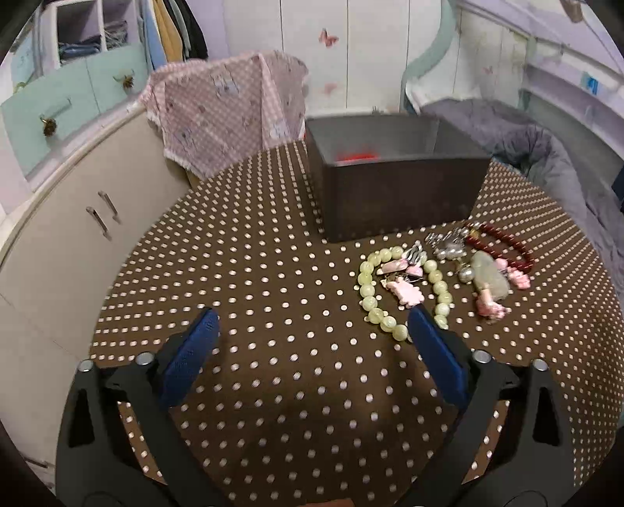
Say which is more distant from the camera: pixel <488, 389> or the grey-green pendant at <489, 275>. -> grey-green pendant at <489, 275>
At what distance from the camera does the dark grey box at <397, 191> appear, in cm? -> 15.4
What depth would a depth sensor at the camera report for the round dotted table at <273, 296>, in cm? -> 15.1
Tell me whether pixel <337, 267> is closer to the camera than pixel <149, 232>. Yes or no? -> Yes.
What depth would a depth sensor at the camera report for pixel <313, 191>, in cm? -> 22.3
whats closer to the camera pixel <126, 237> or pixel <378, 323> -> pixel <378, 323>
Now find how far the grey-green pendant at <489, 275> is from the dark grey box at <397, 191>. Answer in cm. -> 9.1
